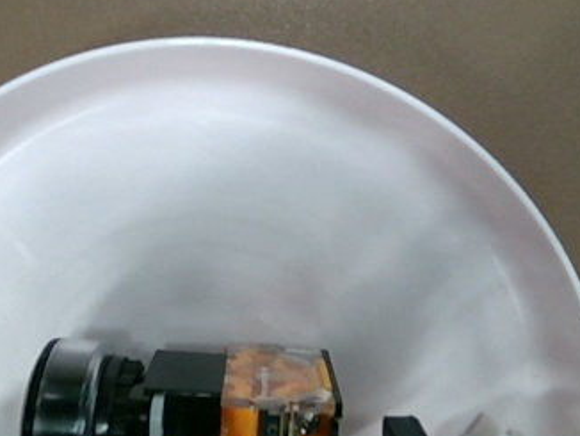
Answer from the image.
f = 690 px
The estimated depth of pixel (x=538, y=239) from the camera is 16.0cm.
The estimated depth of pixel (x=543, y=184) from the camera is 17.3cm.
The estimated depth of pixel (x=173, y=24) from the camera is 16.4cm.
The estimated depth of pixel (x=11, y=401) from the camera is 17.3cm.
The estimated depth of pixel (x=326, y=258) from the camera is 17.1cm.
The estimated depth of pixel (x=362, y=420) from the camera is 17.8cm.
